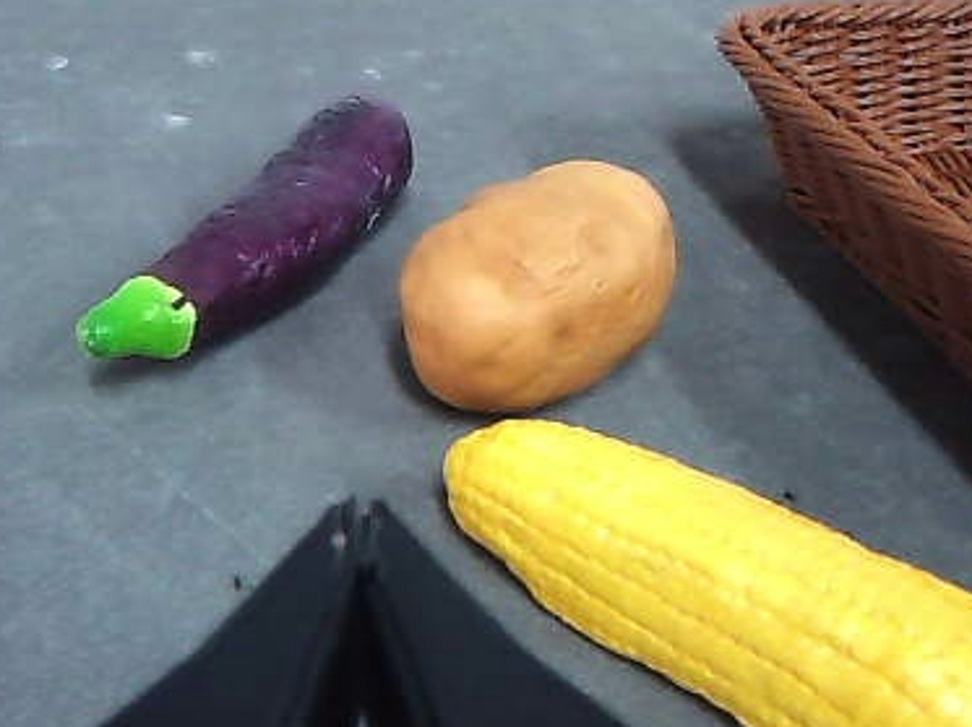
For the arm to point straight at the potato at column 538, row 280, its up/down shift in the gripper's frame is 32 mm down.
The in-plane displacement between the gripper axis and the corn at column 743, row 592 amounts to 76 mm right and 64 mm down.
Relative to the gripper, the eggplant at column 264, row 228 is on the left.
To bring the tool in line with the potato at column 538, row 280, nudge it right.
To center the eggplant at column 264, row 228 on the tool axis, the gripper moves 29 mm left and 34 mm down.
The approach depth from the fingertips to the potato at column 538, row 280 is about 178 mm.
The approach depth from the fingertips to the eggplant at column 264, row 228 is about 232 mm.
